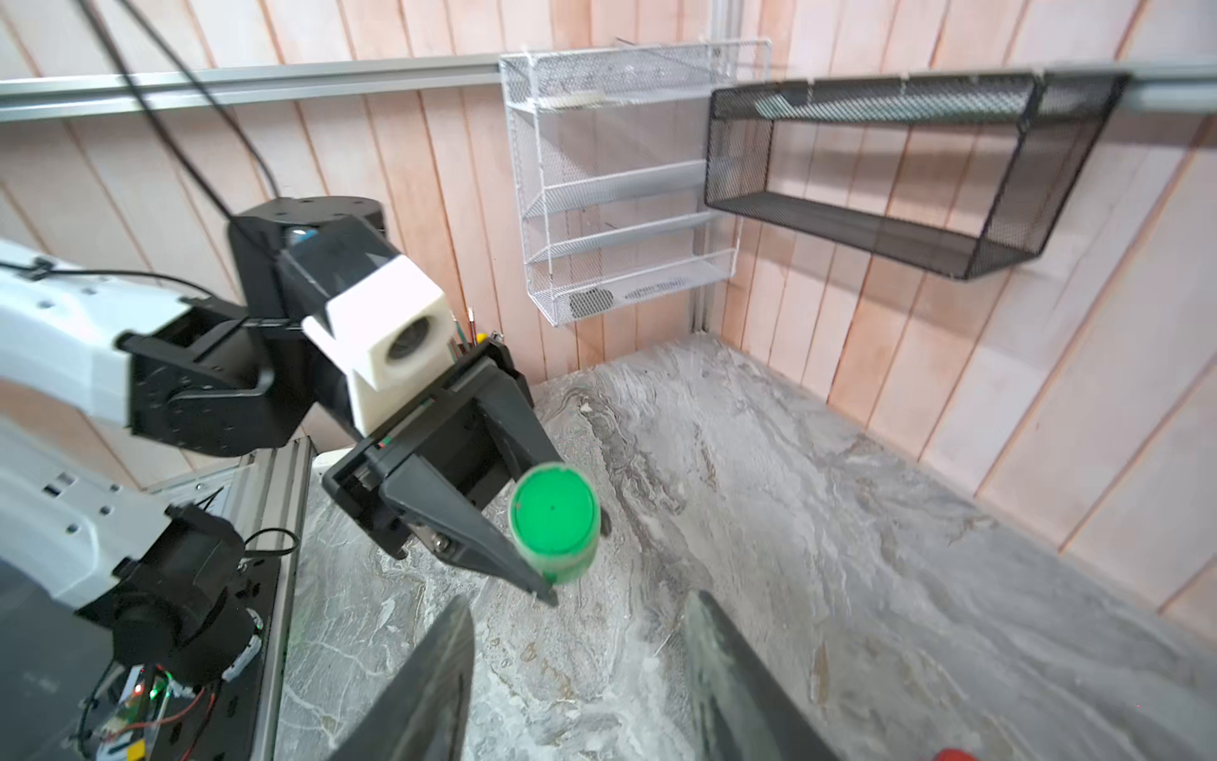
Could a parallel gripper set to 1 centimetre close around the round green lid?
no
